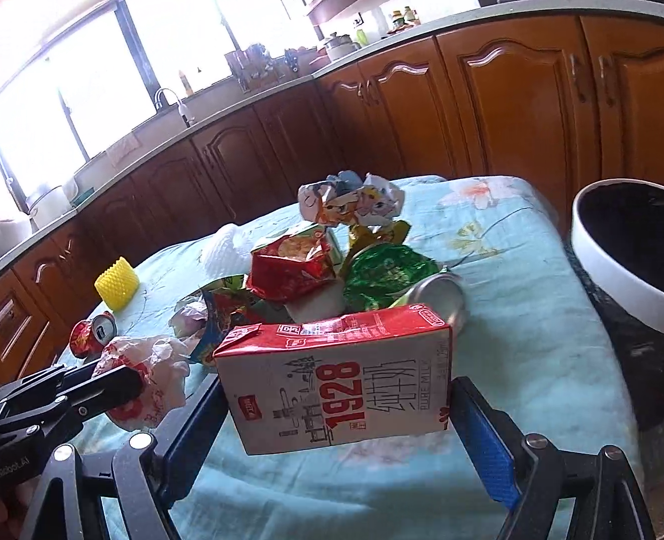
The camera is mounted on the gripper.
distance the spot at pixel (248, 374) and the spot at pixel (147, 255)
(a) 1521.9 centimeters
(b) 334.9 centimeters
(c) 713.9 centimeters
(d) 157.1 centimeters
d
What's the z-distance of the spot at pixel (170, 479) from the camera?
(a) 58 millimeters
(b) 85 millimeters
a
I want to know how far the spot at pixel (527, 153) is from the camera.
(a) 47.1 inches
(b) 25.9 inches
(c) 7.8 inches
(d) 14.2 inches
b
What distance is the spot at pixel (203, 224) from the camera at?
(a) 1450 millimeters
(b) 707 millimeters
a
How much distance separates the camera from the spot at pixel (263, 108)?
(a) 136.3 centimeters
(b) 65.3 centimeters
a
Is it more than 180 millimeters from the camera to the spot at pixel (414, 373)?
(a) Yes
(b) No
b
